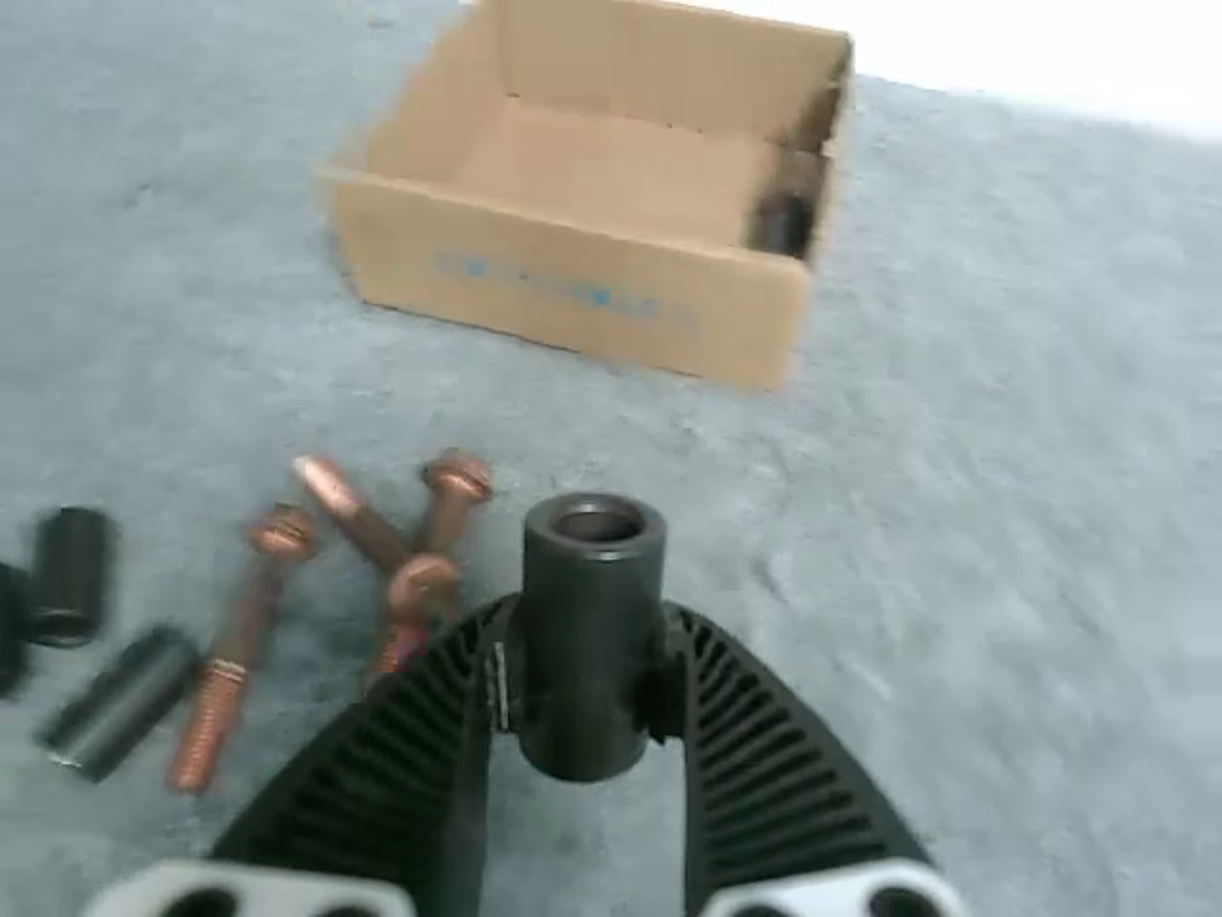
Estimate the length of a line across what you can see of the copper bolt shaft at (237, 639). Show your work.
Real size: about 7.4 cm
Opposite edges: (172, 787), (296, 509)
Size in the image = sqrt((296 - 172)^2 + (787 - 509)^2) = 304 px
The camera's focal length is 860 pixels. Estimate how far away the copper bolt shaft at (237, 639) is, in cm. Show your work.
Depth = focal length * real size / size in the image = 860 * 7.4 / 304 = 20.9 cm
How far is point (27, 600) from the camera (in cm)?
21.5
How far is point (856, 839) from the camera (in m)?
0.083
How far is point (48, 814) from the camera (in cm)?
19.6
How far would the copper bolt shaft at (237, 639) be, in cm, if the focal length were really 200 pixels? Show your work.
Depth = focal length * real size / size in the image = 200 * 7.4 / 304 = 4.9 cm
